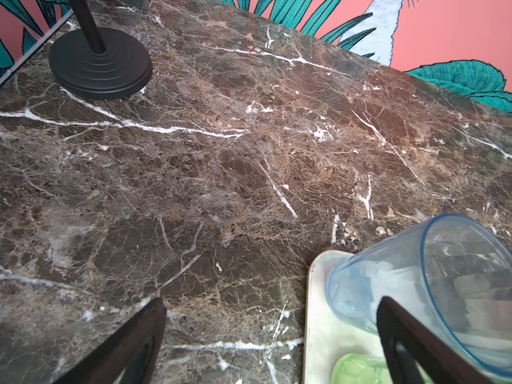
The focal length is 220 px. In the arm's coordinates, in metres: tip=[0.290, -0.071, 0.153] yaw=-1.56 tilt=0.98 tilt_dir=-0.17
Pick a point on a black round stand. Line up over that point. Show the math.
Black round stand: pixel (99, 60)
Where the gripper would land: (229, 309)
Offset right in the image ≈ -0.186 m
Offset up in the image ≈ 0.260 m
Image right, in the arm's axes = (cos(yaw), sin(yaw)) = (cos(-1.56), sin(-1.56)) = (0.011, -1.000)
Image up, in the arm's axes = (-sin(yaw), cos(yaw)) = (1.000, 0.011)
Move = offset right × image right + offset up × image up = -0.186 × (0.011, -1.000) + 0.260 × (1.000, 0.011) = (0.258, 0.189) m
Target = tip + move = (0.290, -0.071) + (0.258, 0.189) = (0.548, 0.118) m
Length of the move = √(0.258² + 0.189²) = 0.320 m
Already lined up (within 0.02 m)? 0.320 ≥ 0.02, so no
